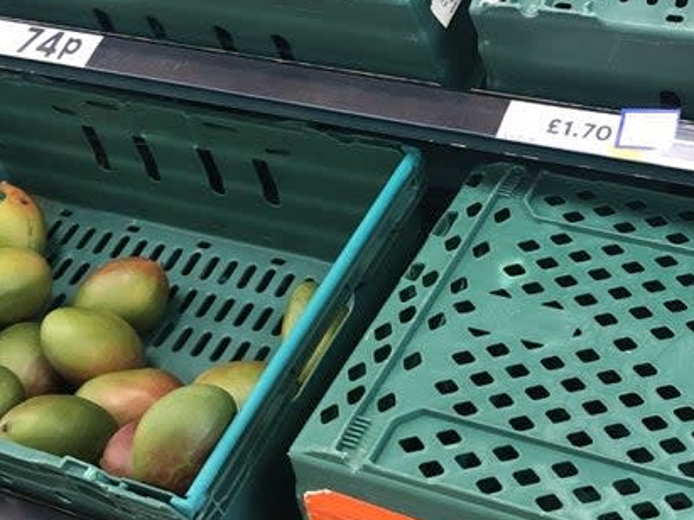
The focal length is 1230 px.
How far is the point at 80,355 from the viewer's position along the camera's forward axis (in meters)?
1.59

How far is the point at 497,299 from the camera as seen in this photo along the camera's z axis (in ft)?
4.14

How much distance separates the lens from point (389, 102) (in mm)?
1388

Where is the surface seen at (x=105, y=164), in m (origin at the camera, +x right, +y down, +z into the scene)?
(-0.36, -0.14, 1.88)

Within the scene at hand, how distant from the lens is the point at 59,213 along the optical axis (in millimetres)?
1975

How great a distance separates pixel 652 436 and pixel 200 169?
0.88 m

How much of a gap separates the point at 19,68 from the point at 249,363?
55 cm

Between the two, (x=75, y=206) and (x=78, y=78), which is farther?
(x=75, y=206)

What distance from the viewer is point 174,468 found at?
4.33ft

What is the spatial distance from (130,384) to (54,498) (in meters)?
0.18

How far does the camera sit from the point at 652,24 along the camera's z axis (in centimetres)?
116

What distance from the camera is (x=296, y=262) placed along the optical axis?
70.3 inches

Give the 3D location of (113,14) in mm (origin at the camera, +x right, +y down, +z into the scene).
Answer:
(-294, -314, 1588)

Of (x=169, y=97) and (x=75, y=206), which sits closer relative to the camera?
(x=169, y=97)

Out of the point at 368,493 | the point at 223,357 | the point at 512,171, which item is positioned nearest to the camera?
the point at 368,493

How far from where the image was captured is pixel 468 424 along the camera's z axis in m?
1.15

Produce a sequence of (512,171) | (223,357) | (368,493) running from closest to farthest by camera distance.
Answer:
(368,493) → (512,171) → (223,357)

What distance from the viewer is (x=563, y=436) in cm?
112

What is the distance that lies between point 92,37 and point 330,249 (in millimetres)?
428

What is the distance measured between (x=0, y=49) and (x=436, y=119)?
643 mm

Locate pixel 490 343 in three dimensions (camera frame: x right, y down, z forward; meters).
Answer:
(0.14, 0.08, 1.22)

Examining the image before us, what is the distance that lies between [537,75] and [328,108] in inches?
10.2

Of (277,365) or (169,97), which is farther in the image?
(169,97)
